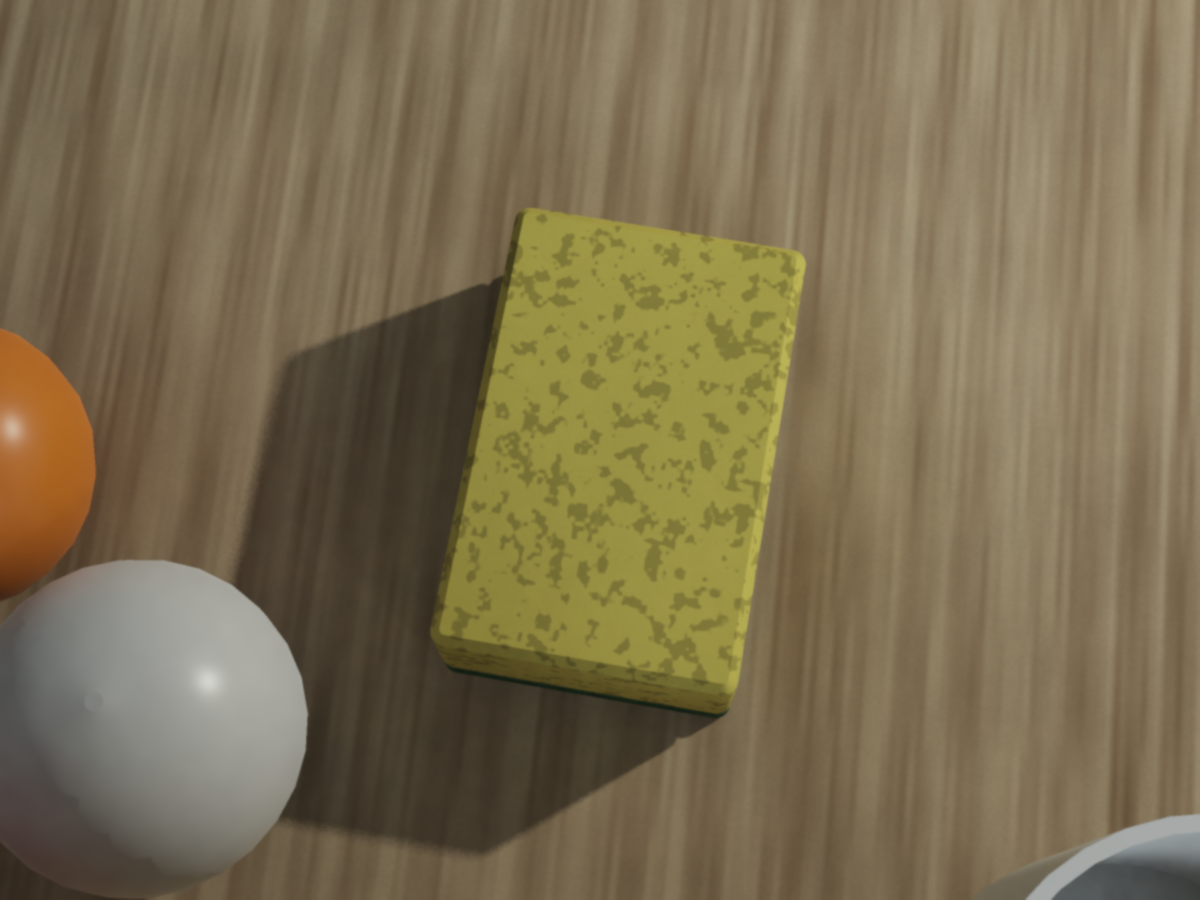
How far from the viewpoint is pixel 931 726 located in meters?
0.42

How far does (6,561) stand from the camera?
395 millimetres

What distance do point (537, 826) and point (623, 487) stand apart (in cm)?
7.6

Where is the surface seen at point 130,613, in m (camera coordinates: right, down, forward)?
(-0.088, 0.031, 0.369)

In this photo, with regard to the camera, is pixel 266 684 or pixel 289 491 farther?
pixel 289 491

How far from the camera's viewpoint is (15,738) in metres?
0.36

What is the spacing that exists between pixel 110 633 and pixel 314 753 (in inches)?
2.82

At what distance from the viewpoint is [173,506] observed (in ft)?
1.44

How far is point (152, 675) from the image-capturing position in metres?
0.36

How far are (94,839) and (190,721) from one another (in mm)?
28

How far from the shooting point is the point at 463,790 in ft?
1.38

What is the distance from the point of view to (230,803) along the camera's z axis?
14.54 inches

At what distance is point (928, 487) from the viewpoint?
437 mm

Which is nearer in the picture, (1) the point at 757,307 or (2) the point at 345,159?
(1) the point at 757,307

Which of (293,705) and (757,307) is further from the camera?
(757,307)

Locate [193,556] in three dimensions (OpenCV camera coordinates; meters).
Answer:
(-0.090, 0.024, 0.435)

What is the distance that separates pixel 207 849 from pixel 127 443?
0.358 feet
